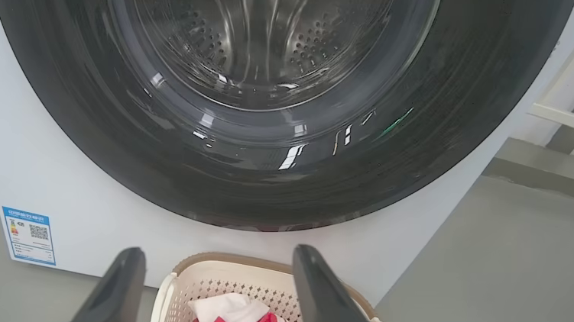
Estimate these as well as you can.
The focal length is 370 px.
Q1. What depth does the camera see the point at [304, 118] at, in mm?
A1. 430 millimeters

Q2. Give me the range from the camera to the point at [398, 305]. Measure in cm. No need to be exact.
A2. 77 centimeters

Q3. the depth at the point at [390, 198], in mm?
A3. 450 millimeters

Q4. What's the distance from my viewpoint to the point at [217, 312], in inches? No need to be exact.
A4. 19 inches

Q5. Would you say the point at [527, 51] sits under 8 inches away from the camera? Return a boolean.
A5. false

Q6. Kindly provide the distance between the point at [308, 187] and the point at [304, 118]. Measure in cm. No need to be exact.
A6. 8 centimeters

